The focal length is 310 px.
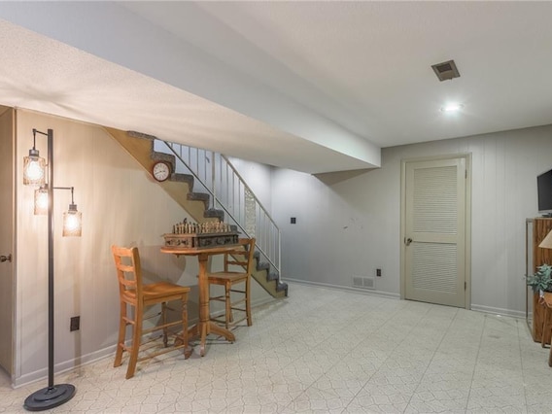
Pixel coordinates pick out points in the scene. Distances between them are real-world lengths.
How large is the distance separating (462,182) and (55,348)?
4.99m

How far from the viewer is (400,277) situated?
4.91 m

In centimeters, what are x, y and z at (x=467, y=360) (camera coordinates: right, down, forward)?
(171, 137, 283)

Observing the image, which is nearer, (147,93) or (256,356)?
(147,93)

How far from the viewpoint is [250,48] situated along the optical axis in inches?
82.5

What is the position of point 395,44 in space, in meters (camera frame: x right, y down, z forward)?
(0.77, -1.05, 2.05)

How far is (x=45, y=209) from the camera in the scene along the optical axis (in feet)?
7.70

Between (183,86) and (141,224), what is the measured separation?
5.53 feet

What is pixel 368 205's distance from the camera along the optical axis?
5.26m

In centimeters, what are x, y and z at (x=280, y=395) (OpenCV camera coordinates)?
(3, 135, 226)

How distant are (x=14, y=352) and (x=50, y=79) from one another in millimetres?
2040

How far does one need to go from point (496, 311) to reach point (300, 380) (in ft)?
10.4

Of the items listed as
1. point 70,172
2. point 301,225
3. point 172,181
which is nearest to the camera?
point 70,172

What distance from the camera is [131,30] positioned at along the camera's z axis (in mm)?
1711

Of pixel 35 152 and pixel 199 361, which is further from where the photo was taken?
pixel 199 361

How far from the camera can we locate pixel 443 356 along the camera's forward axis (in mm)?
2908

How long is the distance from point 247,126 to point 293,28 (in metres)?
1.04

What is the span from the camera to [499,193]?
417 cm

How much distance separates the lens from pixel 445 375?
255 cm

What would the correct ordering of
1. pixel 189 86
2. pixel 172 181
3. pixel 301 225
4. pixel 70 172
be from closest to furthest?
pixel 189 86 → pixel 70 172 → pixel 172 181 → pixel 301 225

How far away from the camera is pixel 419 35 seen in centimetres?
196

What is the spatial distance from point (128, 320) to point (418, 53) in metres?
3.01

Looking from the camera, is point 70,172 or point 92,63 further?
point 70,172
